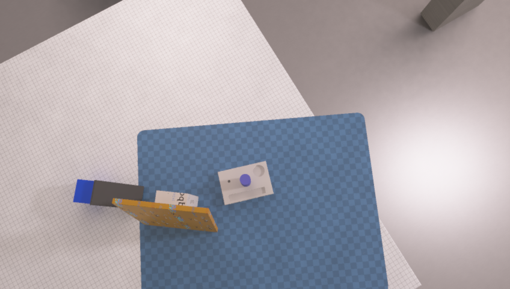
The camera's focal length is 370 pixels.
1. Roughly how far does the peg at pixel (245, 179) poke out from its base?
about 62 mm
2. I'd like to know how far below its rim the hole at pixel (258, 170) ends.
about 5 mm
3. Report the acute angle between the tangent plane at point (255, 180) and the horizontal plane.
about 0 deg
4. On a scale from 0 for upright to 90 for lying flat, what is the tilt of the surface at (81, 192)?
about 90 deg
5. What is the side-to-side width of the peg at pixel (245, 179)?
about 23 mm
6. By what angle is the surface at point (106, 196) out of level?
about 37 deg
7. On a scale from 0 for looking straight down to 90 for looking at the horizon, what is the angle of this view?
about 10 deg
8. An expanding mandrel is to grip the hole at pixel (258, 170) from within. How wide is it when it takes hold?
about 27 mm
